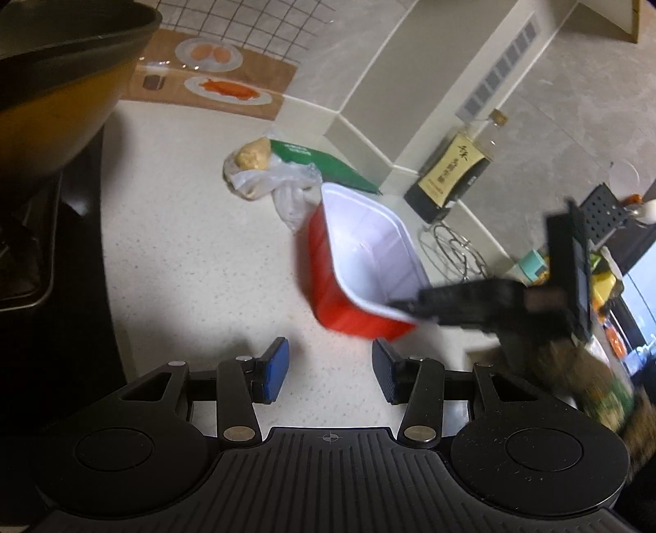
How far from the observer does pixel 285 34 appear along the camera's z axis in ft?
1.276

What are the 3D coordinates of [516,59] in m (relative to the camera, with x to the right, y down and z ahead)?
(0.362, -0.413, 0.402)

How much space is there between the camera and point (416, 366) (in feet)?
0.330

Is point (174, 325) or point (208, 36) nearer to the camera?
point (174, 325)

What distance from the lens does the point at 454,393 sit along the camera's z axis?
0.090 metres

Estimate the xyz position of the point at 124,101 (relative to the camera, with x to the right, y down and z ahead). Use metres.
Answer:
(-0.301, -0.250, 0.322)

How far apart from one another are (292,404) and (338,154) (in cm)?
49.1

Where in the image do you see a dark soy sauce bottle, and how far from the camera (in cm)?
(454, 172), 50.5 cm

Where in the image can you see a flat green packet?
(323, 164)

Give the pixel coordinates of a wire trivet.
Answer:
(454, 250)

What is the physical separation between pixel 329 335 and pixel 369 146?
41.3cm

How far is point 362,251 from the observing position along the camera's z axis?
0.370 m

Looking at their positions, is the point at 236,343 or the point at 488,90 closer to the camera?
the point at 236,343

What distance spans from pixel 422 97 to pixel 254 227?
1.282ft

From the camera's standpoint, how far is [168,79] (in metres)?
0.344

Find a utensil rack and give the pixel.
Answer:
(602, 212)

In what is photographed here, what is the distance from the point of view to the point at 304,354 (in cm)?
22.7

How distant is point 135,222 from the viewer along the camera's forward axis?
0.714 ft

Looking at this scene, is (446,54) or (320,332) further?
(446,54)

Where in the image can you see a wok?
[53, 82]

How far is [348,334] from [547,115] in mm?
602

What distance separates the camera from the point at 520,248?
0.550 meters
